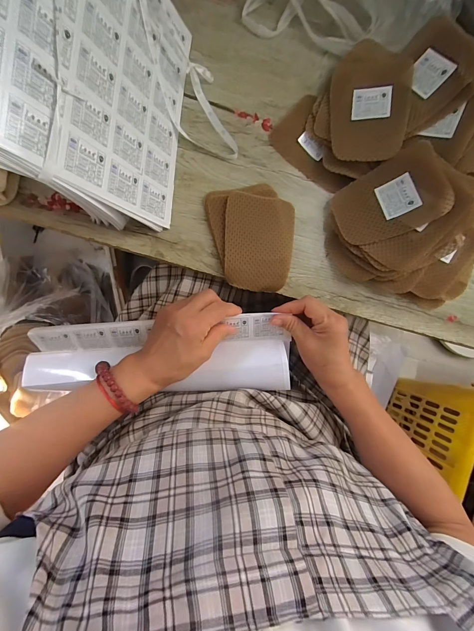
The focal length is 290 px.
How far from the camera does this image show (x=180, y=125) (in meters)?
0.381

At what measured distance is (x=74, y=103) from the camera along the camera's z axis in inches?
10.12

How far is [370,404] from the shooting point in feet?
1.188

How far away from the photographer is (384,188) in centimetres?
37.7

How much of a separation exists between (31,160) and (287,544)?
1.082 ft

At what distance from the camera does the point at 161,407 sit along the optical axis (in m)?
0.345

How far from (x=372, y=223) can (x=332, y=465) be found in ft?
0.962

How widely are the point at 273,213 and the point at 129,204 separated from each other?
0.178 m

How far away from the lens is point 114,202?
1.015ft

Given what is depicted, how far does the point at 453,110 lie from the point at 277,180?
21.9 cm

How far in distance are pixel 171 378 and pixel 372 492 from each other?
8.53 inches

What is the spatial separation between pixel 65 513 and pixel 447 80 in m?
0.573

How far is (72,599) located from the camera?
14.8cm

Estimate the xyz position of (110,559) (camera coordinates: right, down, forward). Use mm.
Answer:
(-69, 133, 160)

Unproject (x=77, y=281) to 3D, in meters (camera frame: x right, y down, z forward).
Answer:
(-0.329, -0.069, 0.606)

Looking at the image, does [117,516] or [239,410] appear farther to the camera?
[239,410]

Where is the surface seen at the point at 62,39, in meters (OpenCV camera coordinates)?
(-0.145, -0.229, 0.243)

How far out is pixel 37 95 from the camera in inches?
9.10

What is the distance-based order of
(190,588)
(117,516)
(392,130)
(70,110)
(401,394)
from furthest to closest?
1. (401,394)
2. (392,130)
3. (70,110)
4. (117,516)
5. (190,588)

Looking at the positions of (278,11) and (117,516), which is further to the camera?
(278,11)

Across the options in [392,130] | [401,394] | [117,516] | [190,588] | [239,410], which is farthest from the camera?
[401,394]

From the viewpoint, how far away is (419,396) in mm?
830

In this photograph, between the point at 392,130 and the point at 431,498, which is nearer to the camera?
the point at 431,498
